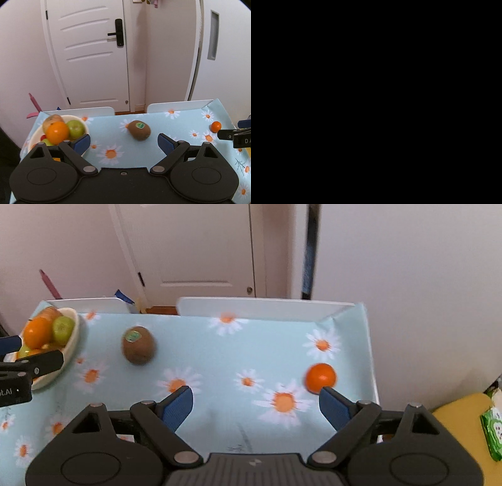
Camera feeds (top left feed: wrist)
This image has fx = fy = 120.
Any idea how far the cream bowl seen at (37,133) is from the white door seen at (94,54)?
0.973 metres
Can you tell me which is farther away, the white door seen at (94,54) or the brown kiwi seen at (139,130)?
the white door
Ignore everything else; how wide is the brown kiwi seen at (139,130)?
0.049 metres
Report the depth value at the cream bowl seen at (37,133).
0.293 metres
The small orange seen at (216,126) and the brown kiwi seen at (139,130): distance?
0.248 metres
